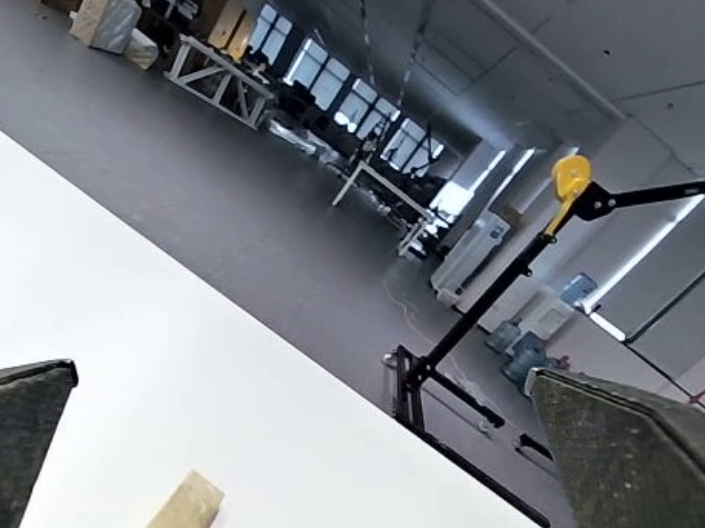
what is distance of pixel column 150, row 282 to the camera
Reply in plain English.

The distance between the lens and pixel column 150, row 282 is 411 millimeters.

Estimate depth: pixel column 551, row 425. Reply in plain English.

The camera sees pixel column 551, row 425 at a depth of 90 millimeters.

I want to know how far pixel column 150, row 282 is from pixel column 114, row 254. Reply in plain English.

Pixel column 150, row 282 and pixel column 114, row 254 sit about 40 millimeters from each other.

I want to know how far pixel column 327, row 413 is from the camera. Reply in plain English.

The z-distance from the camera to pixel column 327, row 413 is 418 millimeters.

How far off is pixel column 327, row 413 from pixel column 270, row 368? Reply in plain English.

The direct distance between pixel column 270, row 368 and pixel column 327, row 413 works out to 68 millimeters.

Estimate how far from the lens pixel column 299, row 359 is. Reply in plain English.

Pixel column 299, row 359 is at a depth of 472 millimeters.

How far off is pixel column 299, row 359 from pixel column 120, row 490? Reply in plain English.

The distance of pixel column 120, row 490 from pixel column 299, row 359 is about 262 millimeters.

